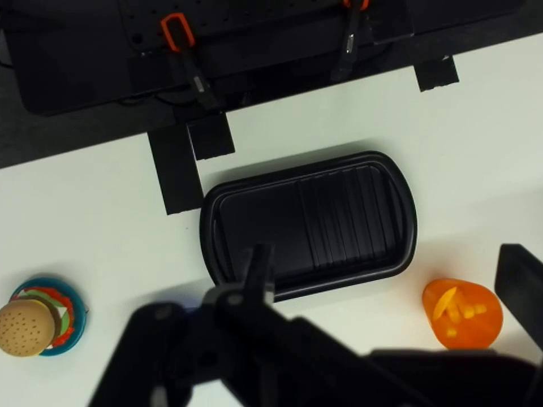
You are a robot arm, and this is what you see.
pixel (202, 345) depth value ... 11.3 cm
pixel (211, 57) depth value ... 49.1 cm
pixel (174, 223) depth value ... 53.4 cm
